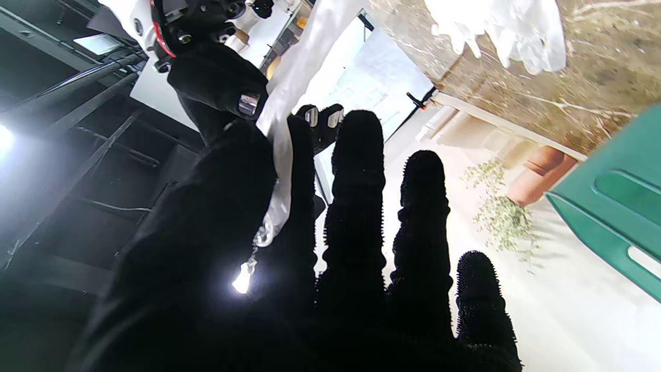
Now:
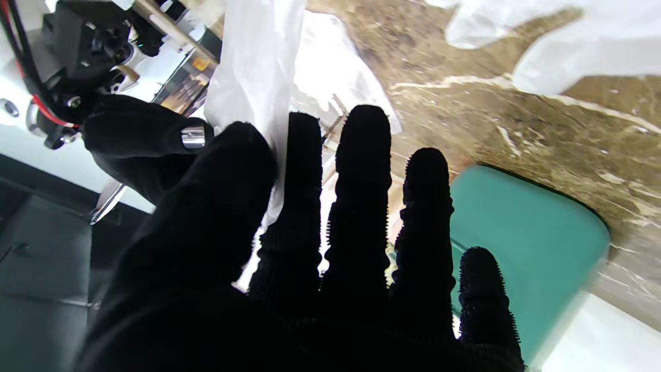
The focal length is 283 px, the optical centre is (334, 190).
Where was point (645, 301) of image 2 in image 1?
out of view
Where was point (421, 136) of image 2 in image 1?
[592, 71]
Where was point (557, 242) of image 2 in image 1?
out of view
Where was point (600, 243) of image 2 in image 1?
out of view
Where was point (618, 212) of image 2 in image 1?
out of view
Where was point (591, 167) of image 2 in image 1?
out of view
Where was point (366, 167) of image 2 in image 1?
moved
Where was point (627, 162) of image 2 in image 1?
out of view
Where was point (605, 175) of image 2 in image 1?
out of view
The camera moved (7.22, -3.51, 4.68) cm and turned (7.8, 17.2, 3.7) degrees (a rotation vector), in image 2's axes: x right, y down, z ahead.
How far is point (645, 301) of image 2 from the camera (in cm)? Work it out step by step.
In image 1: out of view, so can't triangulate
Depth ≈ 34.0 cm
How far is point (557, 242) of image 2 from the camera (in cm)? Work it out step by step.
In image 1: out of view, so can't triangulate
Depth ≈ 23.6 cm
